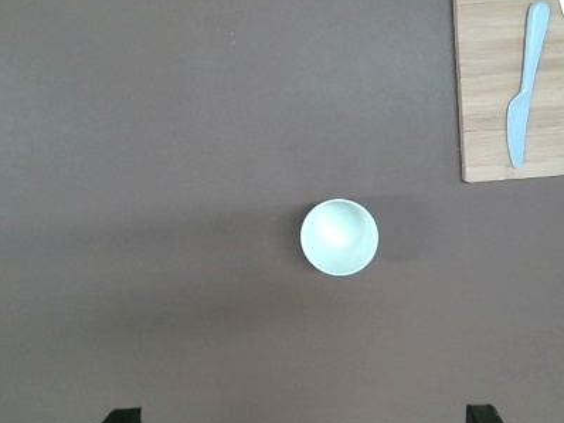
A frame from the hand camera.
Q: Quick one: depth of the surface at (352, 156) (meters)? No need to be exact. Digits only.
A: 0.61
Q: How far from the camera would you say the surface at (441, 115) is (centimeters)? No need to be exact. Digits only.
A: 59
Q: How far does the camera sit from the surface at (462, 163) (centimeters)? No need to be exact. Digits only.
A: 59
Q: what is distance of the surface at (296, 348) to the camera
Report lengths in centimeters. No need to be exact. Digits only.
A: 65
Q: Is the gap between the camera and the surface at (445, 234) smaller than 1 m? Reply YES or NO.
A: YES
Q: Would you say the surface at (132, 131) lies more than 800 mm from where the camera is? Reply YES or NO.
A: NO
